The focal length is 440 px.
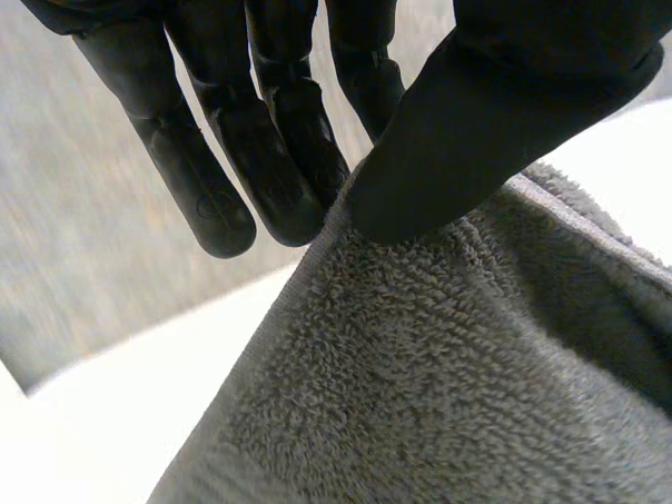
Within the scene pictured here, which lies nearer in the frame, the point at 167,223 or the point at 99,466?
the point at 99,466

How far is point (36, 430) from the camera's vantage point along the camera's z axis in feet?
1.57

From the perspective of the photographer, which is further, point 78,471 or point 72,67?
point 72,67

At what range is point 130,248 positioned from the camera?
61.0 cm

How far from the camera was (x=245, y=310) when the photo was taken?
23.04 inches

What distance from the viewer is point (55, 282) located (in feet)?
1.94

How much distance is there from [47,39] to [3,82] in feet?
0.24

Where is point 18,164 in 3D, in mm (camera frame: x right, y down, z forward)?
(-397, -110, 549)

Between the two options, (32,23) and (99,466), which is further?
(32,23)

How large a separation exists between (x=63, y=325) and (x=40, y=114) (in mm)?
280

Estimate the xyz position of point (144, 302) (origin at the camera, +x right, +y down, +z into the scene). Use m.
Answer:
(-0.276, 0.072, 0.631)

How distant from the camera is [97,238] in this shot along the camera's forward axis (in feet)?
1.95

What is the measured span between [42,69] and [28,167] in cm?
12.2

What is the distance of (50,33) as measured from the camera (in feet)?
1.74

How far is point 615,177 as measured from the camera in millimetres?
569

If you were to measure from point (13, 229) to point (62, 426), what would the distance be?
26.6 centimetres

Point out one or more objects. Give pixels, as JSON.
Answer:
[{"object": "towel", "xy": [432, 392]}]

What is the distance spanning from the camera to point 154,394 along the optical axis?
0.46 meters
